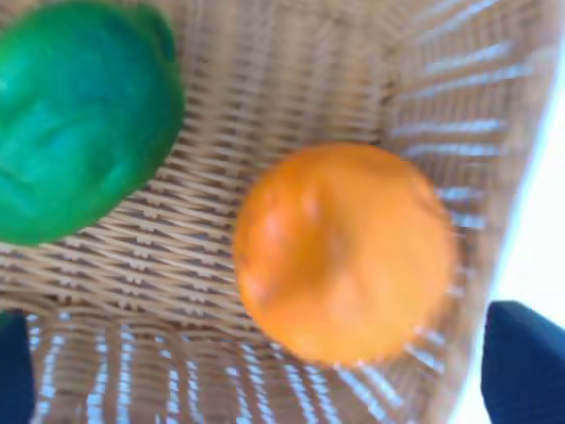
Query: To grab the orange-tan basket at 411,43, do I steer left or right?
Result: right
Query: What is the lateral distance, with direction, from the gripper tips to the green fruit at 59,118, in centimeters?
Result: left 5.0 cm
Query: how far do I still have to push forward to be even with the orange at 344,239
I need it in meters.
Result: ~0.075 m
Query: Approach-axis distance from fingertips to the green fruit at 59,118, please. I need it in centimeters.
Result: ~6.8 cm
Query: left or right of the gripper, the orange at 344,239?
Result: right
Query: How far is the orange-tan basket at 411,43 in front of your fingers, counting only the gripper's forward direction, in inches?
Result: ~5.9 in
